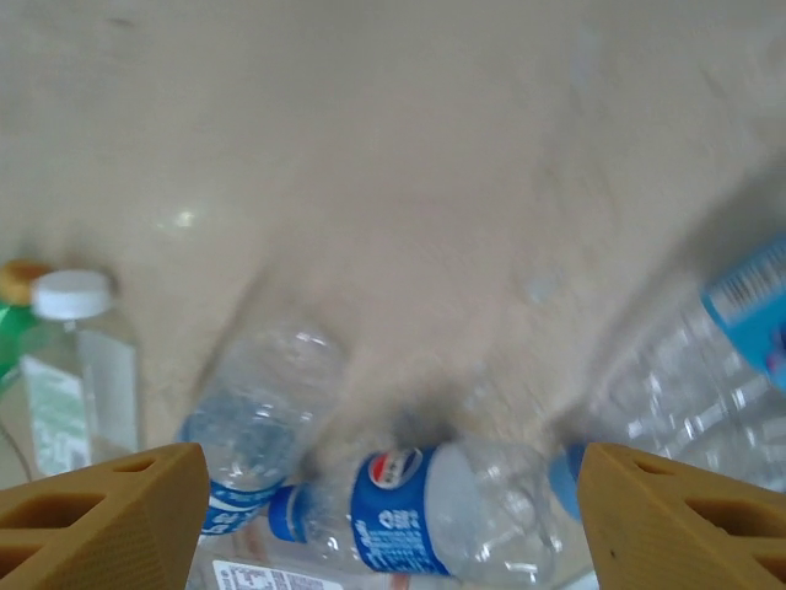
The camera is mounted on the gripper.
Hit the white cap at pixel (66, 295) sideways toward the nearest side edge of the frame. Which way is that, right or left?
left

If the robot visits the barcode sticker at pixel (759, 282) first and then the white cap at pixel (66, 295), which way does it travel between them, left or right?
left

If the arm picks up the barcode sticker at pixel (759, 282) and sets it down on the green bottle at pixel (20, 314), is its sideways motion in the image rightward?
no

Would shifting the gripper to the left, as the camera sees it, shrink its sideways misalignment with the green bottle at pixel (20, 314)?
yes

